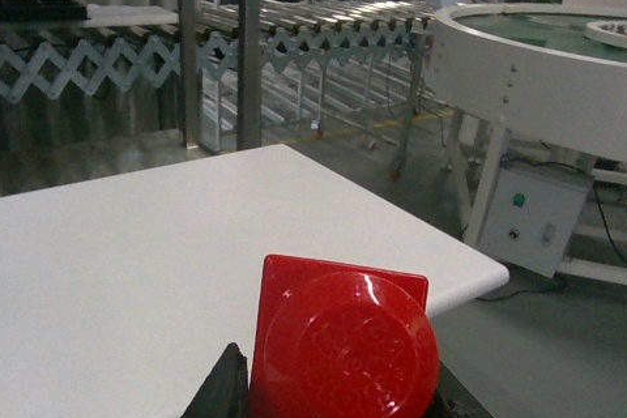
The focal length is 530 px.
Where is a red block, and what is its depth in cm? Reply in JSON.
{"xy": [341, 353], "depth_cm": 8.0}
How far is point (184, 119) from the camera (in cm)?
161.7
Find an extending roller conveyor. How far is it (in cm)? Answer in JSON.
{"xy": [114, 51], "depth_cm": 166.9}
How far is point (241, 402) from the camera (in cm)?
8.3
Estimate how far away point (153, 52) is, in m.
1.74
